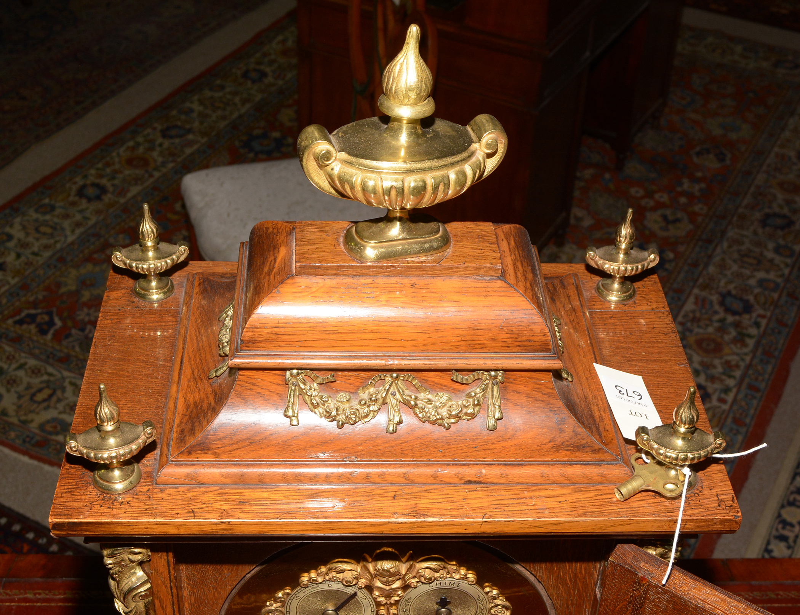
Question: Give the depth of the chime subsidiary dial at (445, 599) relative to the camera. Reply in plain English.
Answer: The z-distance from the camera to the chime subsidiary dial at (445, 599) is 0.855 m.

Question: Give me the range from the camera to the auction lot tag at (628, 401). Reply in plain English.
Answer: The range from the camera to the auction lot tag at (628, 401) is 0.817 m.

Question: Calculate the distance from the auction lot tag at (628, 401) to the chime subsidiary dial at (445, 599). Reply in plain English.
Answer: A straight line from the auction lot tag at (628, 401) to the chime subsidiary dial at (445, 599) would be 0.169 m long.

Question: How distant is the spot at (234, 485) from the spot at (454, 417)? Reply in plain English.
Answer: As the crow flies, the spot at (454, 417) to the spot at (234, 485) is 0.127 m.

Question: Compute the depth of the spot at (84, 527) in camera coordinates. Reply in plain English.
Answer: The spot at (84, 527) has a depth from the camera of 0.743 m.

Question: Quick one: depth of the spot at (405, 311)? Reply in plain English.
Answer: The spot at (405, 311) lies at roughly 0.763 m from the camera.

